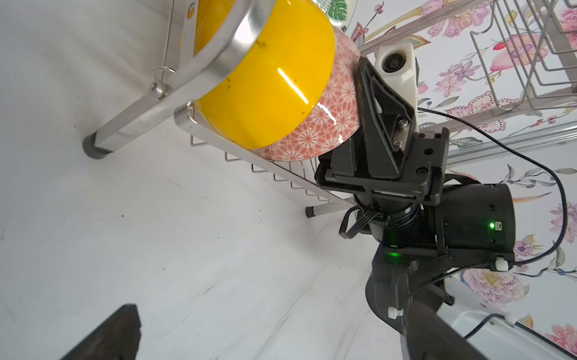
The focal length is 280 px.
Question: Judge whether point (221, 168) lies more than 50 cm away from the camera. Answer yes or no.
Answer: no

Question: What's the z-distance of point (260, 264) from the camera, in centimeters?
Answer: About 31.0 cm from the camera.

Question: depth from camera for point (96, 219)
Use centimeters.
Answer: I'd say 17.4 cm.

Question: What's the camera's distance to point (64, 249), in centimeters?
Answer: Somewhere near 15.6 cm.

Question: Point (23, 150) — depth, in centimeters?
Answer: 14.7 cm or so.

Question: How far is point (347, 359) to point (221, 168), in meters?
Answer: Roughly 0.355 m in a straight line.

